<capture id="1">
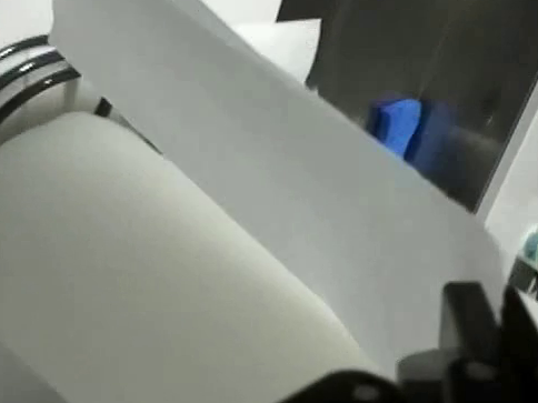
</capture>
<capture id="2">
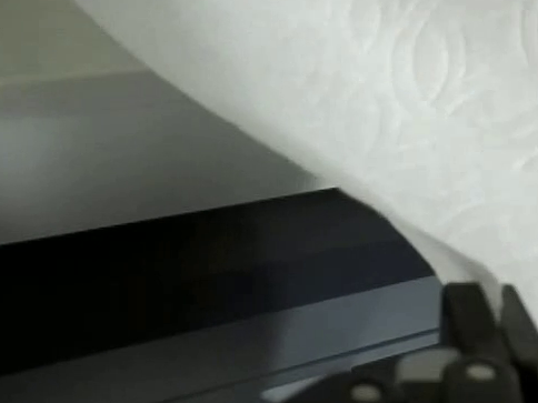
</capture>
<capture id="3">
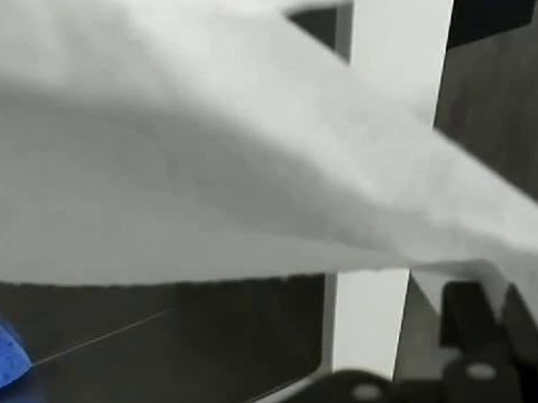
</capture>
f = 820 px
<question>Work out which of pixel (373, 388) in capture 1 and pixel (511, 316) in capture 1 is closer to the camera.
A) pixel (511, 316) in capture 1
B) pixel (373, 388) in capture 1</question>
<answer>B)</answer>
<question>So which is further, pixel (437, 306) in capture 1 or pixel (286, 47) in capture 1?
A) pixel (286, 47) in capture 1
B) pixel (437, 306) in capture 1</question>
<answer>A)</answer>
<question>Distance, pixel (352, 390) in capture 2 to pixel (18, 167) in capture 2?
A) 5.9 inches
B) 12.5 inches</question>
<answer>B)</answer>
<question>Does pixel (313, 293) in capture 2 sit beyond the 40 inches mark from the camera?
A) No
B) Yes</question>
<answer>A)</answer>
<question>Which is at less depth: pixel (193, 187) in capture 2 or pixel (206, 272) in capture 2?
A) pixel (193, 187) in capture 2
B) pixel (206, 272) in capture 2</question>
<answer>A)</answer>
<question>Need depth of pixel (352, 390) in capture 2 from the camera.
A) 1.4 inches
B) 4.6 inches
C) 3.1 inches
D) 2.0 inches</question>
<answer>B)</answer>
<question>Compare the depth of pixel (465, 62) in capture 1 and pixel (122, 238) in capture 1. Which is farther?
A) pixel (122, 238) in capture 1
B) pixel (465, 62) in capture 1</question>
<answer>B)</answer>
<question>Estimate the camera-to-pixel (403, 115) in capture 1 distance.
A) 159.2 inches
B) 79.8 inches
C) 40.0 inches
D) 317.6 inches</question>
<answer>C)</answer>
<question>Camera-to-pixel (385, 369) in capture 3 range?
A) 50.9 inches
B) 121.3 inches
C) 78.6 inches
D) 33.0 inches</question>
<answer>D)</answer>
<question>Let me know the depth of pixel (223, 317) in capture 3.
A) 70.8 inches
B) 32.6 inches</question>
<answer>B)</answer>
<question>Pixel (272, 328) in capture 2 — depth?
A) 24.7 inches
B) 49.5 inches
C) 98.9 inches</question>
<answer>A)</answer>
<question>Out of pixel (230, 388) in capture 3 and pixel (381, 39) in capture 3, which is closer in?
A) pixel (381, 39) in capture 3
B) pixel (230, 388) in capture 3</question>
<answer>A)</answer>
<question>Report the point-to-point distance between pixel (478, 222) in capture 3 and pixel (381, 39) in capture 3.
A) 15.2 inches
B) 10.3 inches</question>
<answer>A)</answer>
